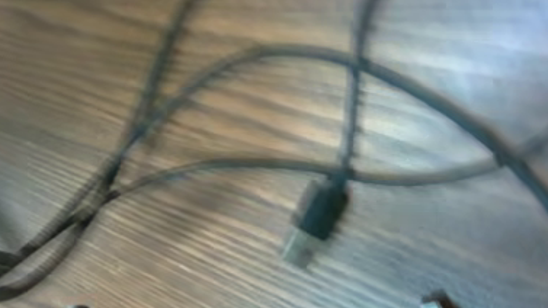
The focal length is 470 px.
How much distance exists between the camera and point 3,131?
28.2cm

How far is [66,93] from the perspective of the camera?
0.249 metres

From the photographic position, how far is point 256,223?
0.650ft

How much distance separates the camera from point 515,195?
153 millimetres

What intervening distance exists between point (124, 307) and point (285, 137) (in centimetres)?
13.4

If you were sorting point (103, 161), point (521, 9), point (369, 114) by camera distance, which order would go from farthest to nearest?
point (103, 161) → point (369, 114) → point (521, 9)

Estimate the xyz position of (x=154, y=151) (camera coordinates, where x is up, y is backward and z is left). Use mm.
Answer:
(1, -221, 57)

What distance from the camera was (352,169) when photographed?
6.95 inches

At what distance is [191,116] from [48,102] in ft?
0.343

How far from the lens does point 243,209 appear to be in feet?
0.657

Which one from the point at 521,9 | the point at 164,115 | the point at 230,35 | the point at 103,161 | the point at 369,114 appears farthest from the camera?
the point at 103,161

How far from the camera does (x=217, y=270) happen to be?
0.210 m

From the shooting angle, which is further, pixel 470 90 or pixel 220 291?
pixel 220 291

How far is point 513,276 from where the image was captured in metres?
0.156

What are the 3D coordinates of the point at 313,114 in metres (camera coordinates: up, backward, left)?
(0.015, -0.181, -0.014)

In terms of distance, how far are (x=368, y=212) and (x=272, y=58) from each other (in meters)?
0.069

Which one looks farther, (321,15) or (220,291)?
(220,291)

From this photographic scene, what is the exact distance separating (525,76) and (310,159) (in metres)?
0.073

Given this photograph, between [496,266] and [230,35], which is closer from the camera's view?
[496,266]

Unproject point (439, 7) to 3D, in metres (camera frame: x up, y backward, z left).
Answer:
(0.046, -0.158, -0.052)

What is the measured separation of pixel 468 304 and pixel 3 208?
27.4 cm

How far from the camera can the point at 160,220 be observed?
0.733 feet

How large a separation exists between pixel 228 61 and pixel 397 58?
0.068 m
